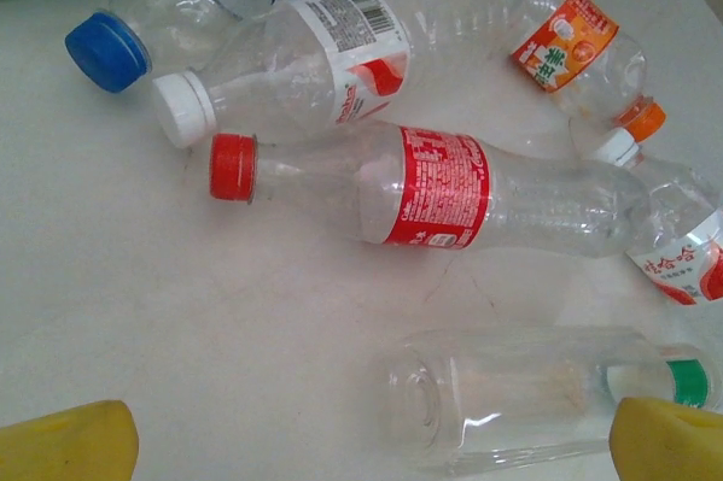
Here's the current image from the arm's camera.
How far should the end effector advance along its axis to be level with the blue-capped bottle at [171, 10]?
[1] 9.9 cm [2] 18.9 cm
2
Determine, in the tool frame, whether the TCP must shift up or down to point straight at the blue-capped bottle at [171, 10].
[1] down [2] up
2
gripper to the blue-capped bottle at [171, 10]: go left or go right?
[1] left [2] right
1
